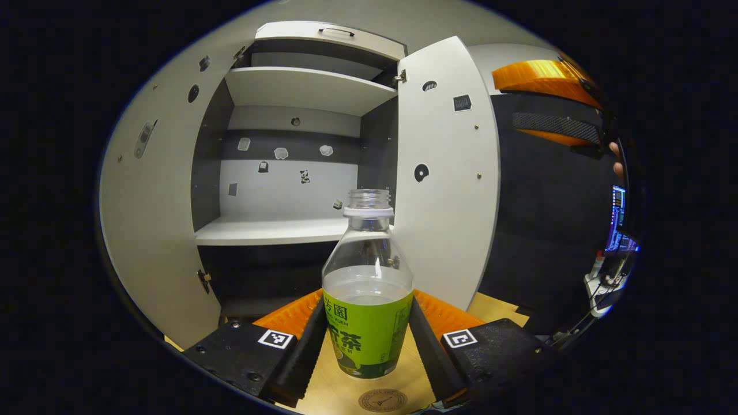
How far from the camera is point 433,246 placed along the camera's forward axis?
13.18 inches

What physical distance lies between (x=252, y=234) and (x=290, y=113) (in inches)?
18.84

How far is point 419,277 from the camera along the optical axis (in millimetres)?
366

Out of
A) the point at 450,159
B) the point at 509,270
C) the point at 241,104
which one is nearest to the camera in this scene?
the point at 450,159

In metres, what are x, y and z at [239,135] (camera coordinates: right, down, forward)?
(-0.416, -0.277, 0.442)

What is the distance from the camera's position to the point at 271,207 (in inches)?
21.22

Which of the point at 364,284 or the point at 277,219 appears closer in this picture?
the point at 364,284

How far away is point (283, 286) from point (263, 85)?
0.639m

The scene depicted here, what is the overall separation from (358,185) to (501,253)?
0.832m

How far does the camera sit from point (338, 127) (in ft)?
2.000

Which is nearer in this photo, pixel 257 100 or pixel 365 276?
pixel 365 276

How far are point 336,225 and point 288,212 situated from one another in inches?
8.39

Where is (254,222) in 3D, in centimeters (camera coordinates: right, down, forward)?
(-30.0, 3.7, 42.0)

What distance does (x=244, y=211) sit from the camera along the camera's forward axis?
496 mm

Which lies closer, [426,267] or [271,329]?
[271,329]

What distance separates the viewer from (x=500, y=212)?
750mm

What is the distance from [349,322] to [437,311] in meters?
0.056

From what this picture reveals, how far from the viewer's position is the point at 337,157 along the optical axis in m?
0.625

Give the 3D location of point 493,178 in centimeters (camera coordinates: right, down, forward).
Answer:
(18.8, -5.5, 22.8)

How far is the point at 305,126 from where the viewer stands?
0.551 metres

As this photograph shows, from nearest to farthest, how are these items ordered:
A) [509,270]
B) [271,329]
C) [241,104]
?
[271,329] < [241,104] < [509,270]

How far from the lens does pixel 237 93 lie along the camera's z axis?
1.097ft

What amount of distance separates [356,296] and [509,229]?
100.8 cm
